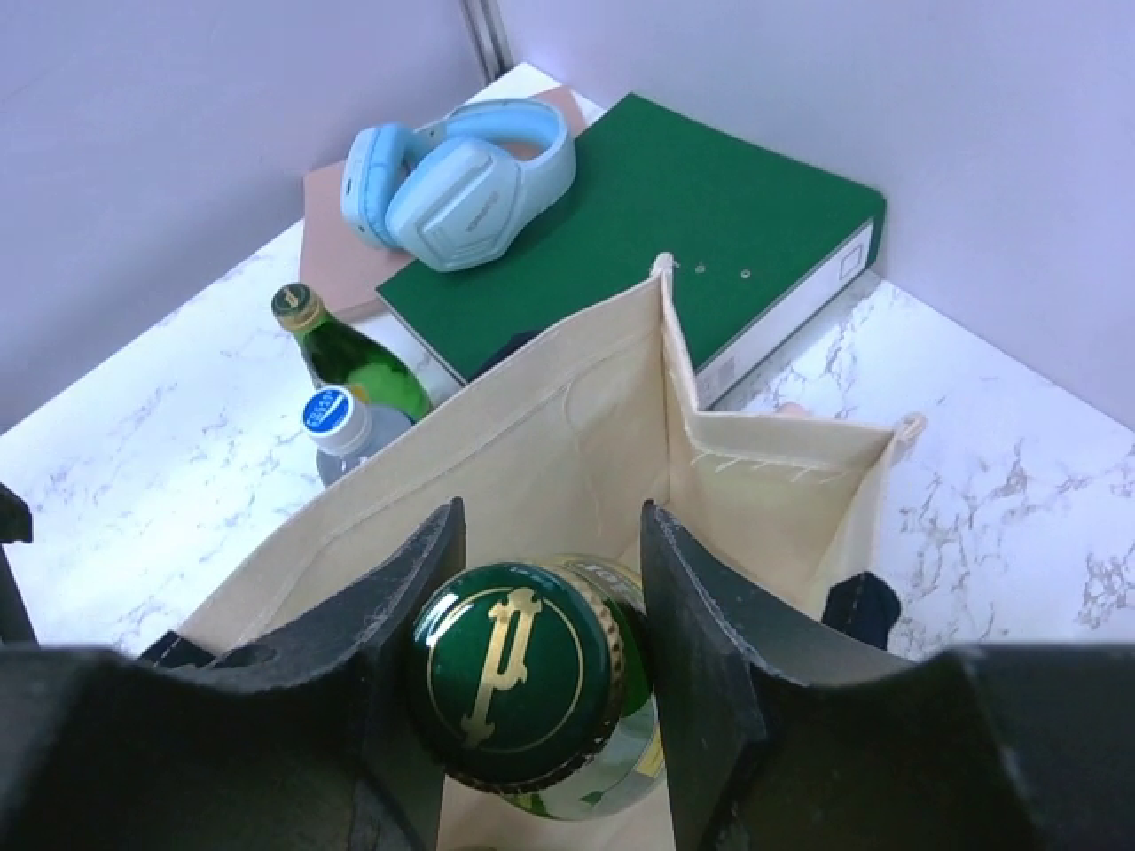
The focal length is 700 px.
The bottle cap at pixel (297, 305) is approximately 2.8 cm in width.
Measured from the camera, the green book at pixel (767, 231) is 51.9 cm away.
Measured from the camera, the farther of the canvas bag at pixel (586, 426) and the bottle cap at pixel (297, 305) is the bottle cap.
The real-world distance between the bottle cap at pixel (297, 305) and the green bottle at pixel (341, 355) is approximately 4.9 cm.
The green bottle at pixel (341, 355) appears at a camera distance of 44.9 cm.
